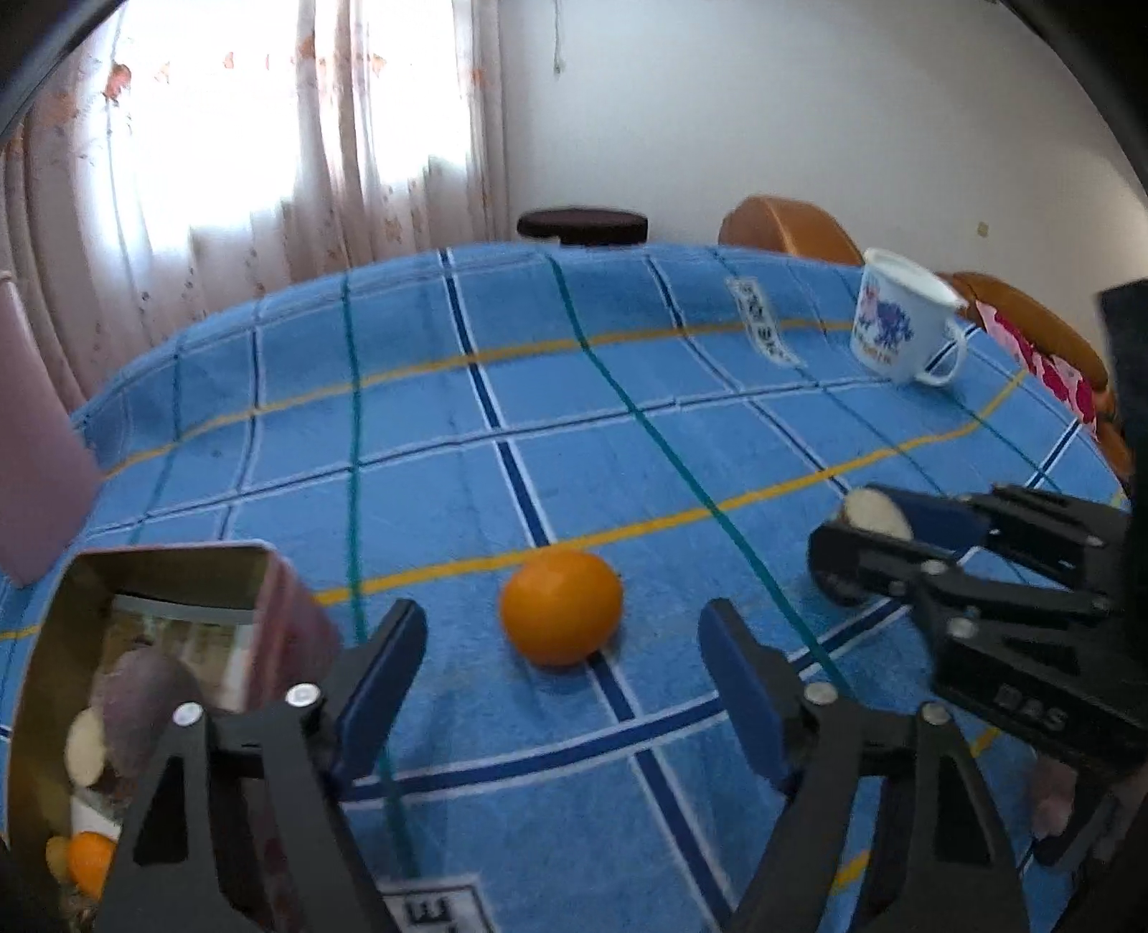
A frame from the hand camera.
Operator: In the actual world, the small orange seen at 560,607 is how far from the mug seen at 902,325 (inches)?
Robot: Roughly 13.7 in
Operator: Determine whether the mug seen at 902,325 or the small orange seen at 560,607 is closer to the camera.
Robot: The small orange
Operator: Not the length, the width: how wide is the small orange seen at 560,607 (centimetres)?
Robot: Roughly 3.9 cm
